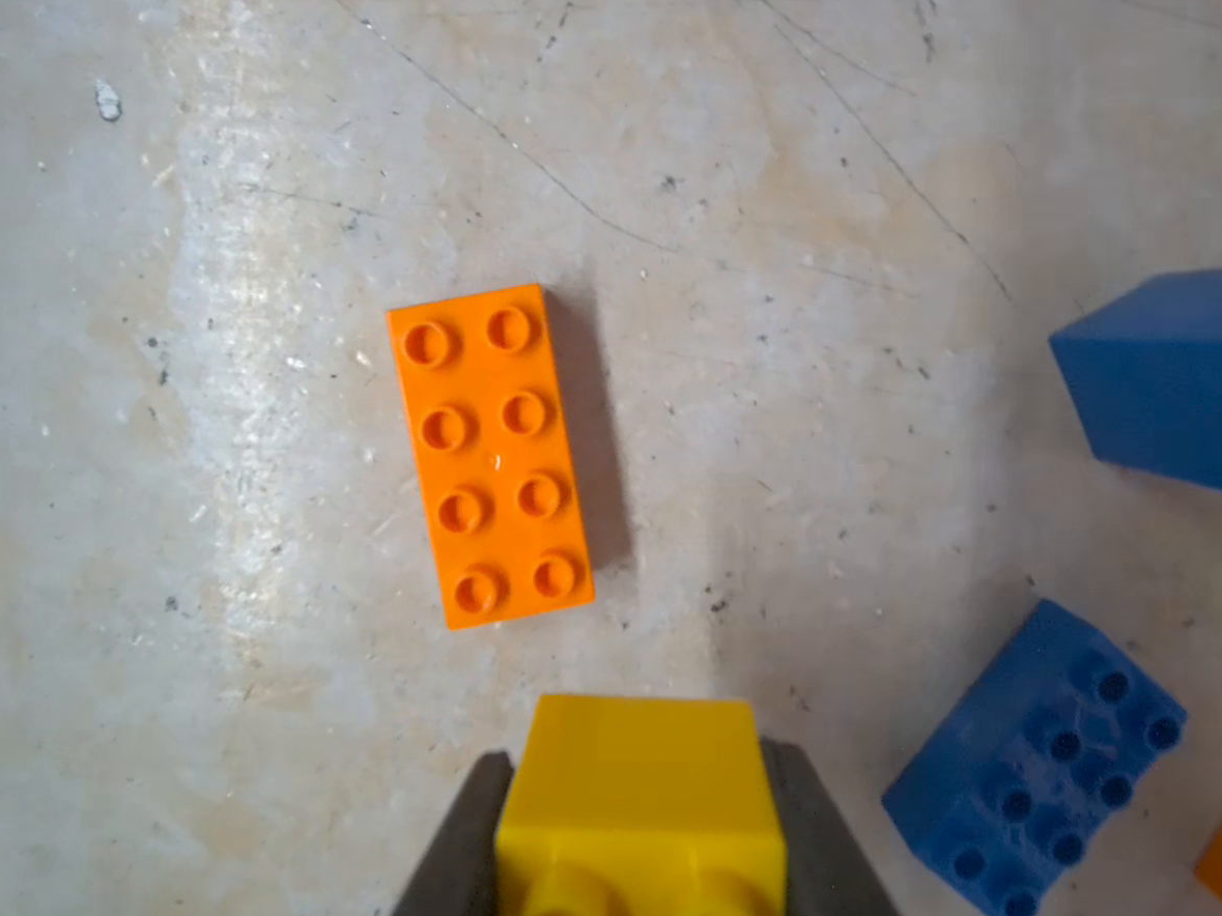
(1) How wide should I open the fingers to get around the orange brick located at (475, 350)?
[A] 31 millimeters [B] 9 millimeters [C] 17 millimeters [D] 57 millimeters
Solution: A
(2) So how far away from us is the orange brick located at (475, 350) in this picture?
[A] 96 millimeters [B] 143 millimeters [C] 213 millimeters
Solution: B
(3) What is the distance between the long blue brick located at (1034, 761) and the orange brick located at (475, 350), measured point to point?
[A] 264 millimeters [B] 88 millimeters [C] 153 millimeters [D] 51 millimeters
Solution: C
